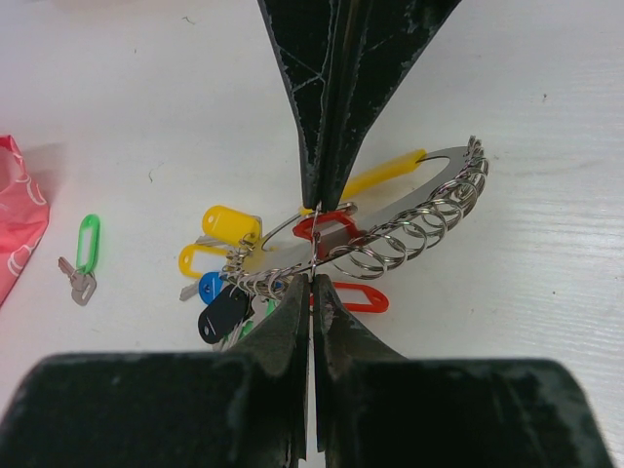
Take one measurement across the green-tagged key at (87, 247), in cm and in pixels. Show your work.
Physical size ≈ 4.8 cm
Opposite edges: (85, 273), (90, 214)
Size in pixels = √((90 - 85)² + (273 - 214)²) = 59 px
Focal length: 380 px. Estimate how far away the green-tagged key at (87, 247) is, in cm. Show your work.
Distance = focal length × physical size / size in pixels = 380 × 4.8 / 59 = 30.9 cm
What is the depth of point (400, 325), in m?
0.200
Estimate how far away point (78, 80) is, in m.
0.354
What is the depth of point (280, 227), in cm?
23.7
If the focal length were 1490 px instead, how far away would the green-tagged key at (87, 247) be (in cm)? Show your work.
Distance = focal length × physical size / size in pixels = 1490 × 4.8 / 59 = 121.2 cm
